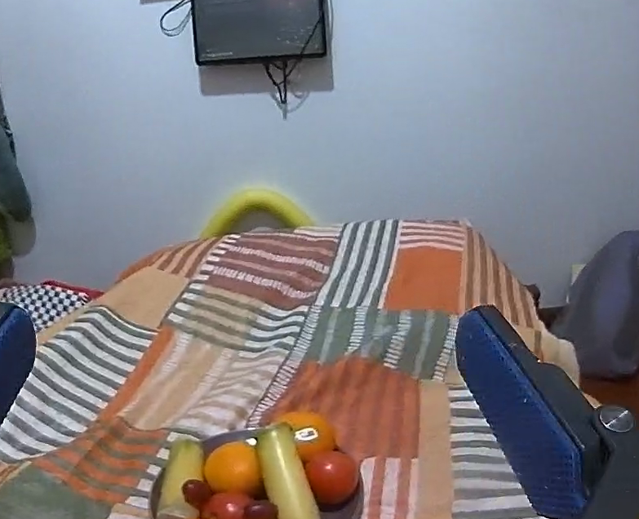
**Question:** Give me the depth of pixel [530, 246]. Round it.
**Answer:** 162 cm or so.

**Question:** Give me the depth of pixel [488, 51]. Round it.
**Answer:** 138 cm or so.

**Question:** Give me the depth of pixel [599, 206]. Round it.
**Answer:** 155 cm or so.

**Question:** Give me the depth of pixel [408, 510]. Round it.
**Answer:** 42 cm or so.

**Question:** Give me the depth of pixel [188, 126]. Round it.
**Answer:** 152 cm or so.

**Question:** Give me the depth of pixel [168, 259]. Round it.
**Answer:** 81 cm or so.

